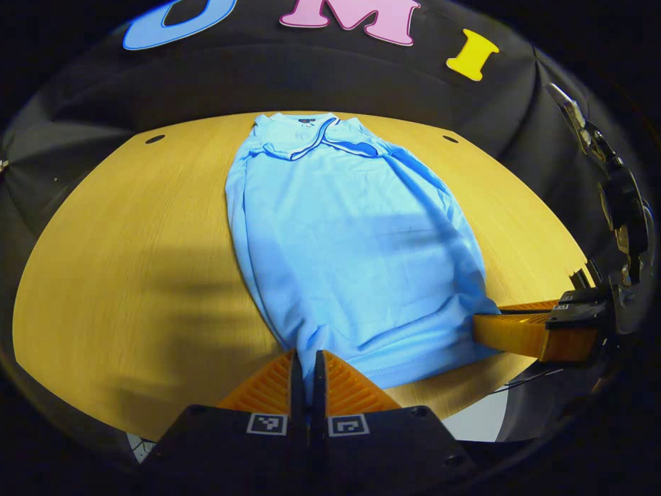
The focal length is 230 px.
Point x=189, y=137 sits 37.1 centimetres from the camera.
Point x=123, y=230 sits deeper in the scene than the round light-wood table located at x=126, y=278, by 3.6 centimetres.
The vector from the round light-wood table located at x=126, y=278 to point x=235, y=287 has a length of 11.8 centimetres.
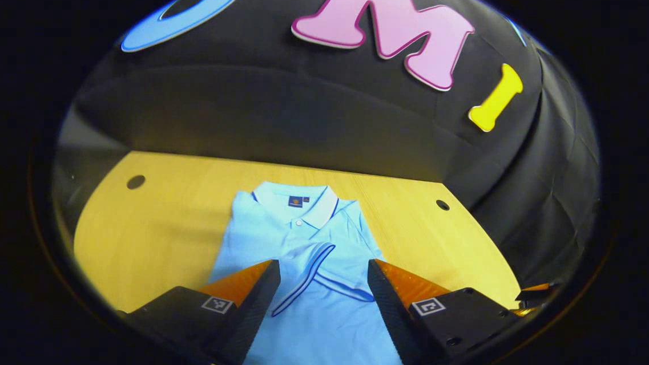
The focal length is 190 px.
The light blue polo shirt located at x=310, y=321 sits 16.6 centimetres from the camera.
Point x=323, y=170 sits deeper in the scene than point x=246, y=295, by 39.9 centimetres.
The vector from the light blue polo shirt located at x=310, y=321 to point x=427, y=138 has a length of 50.1 centimetres.
